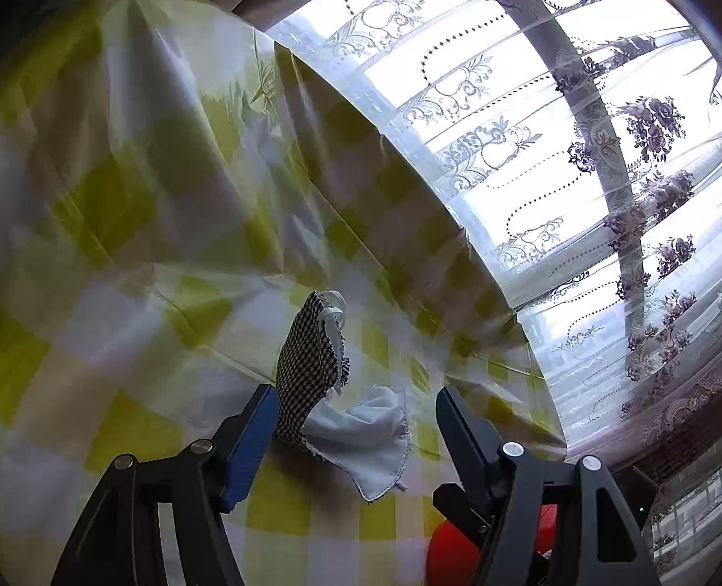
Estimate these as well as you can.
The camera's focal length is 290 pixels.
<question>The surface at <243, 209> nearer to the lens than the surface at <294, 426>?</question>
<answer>No</answer>
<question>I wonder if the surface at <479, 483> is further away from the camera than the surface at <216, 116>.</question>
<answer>No</answer>
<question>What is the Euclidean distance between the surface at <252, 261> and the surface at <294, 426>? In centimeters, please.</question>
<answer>15.5 centimetres</answer>
